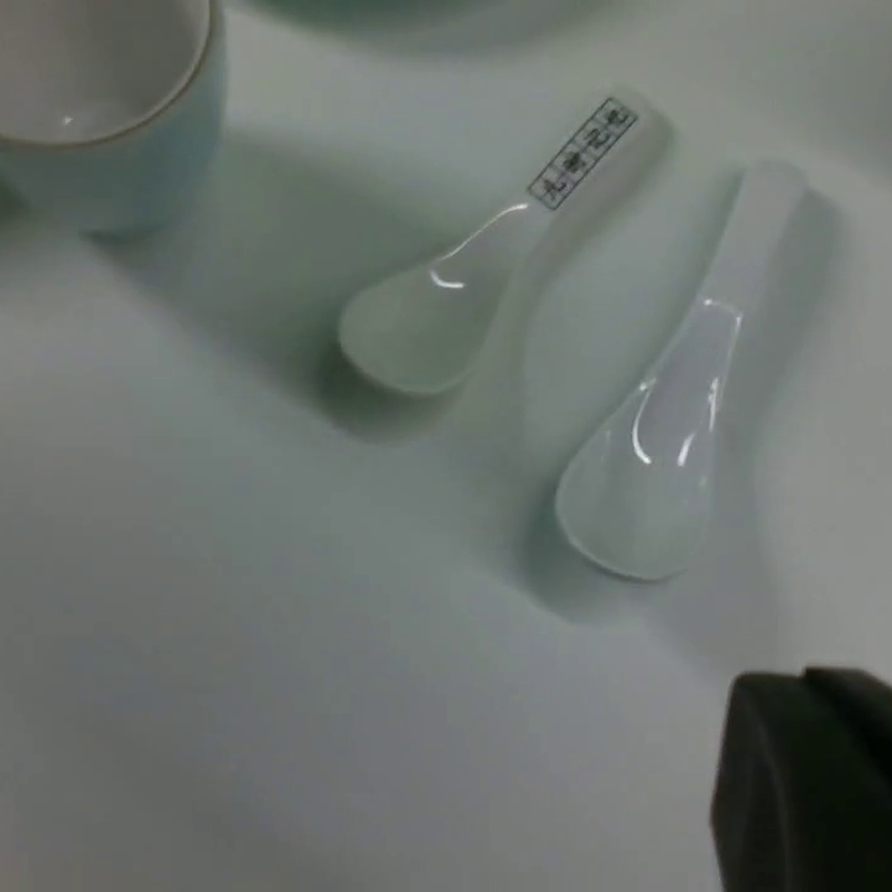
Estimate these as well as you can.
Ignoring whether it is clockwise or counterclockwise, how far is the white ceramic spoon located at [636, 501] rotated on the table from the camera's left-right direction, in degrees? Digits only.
59

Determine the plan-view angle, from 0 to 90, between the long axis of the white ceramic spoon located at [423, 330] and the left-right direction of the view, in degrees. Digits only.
42

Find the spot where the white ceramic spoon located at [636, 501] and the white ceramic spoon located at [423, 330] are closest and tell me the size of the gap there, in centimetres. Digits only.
2.6

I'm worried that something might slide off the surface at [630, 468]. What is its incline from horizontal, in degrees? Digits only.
1

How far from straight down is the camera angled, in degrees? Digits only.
16

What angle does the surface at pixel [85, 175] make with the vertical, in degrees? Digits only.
5

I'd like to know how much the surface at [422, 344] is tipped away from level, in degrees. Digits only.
5

